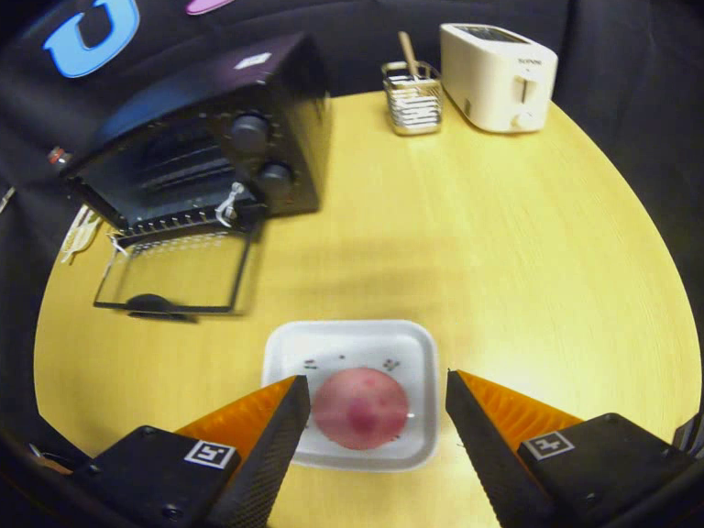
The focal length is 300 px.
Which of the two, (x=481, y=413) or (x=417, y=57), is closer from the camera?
(x=481, y=413)

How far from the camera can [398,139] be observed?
39.5 cm

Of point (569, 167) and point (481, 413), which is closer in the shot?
point (481, 413)

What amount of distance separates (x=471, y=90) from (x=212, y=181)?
1.328 feet

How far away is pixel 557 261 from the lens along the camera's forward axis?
270mm

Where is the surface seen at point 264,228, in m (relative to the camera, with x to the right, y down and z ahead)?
(-0.108, -0.049, 0.356)

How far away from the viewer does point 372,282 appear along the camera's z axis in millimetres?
300

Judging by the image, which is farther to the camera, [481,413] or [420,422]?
[420,422]

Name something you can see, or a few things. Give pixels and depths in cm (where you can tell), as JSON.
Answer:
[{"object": "white square plastic plate", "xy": [349, 345], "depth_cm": 26.9}, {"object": "black boxy toaster oven", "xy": [212, 143]}, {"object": "round-edged pale yellow wooden desk", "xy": [514, 262], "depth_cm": 28.0}]

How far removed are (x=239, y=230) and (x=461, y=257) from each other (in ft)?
0.83

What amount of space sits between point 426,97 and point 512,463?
446 mm

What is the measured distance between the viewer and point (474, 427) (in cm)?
9.6

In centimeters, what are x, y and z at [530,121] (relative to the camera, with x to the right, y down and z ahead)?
(25.5, -23.8, 33.3)

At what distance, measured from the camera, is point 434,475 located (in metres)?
0.20

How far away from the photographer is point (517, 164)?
13.39 inches

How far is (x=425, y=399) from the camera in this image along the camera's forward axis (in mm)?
230

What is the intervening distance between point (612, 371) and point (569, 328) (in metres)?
0.08

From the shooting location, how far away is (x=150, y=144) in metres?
0.41
